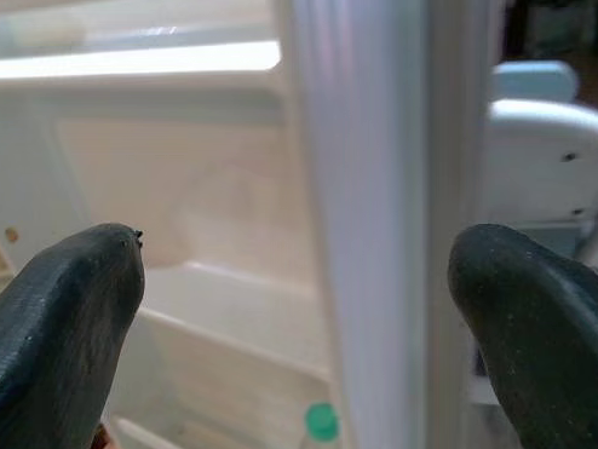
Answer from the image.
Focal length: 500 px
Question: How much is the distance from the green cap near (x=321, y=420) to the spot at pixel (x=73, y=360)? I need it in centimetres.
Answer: 40.8

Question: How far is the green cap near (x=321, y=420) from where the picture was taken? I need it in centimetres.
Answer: 44.0

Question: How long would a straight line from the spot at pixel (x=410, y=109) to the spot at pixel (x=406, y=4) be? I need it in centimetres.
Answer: 5.1

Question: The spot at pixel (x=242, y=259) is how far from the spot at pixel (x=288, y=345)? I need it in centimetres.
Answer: 8.8

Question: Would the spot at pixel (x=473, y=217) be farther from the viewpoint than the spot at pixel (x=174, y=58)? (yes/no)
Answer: yes

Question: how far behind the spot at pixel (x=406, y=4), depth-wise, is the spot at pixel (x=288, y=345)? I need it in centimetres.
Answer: 14.4

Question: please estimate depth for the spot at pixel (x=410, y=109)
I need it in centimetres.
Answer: 25.2

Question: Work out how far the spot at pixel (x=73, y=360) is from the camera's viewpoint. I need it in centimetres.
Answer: 6.6

